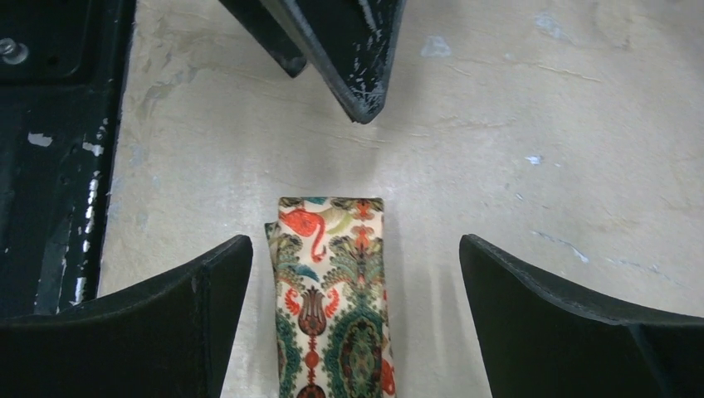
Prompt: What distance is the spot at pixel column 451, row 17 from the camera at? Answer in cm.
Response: The depth is 21.4 cm.

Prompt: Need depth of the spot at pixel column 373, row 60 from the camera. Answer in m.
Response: Roughly 0.131 m.

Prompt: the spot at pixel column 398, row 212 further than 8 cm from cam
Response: yes

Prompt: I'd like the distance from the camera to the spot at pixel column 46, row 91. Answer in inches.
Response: The camera is 7.8 in from the spot at pixel column 46, row 91.

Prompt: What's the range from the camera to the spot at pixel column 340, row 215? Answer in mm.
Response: Close to 150 mm.

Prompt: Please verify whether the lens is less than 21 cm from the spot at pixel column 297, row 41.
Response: yes

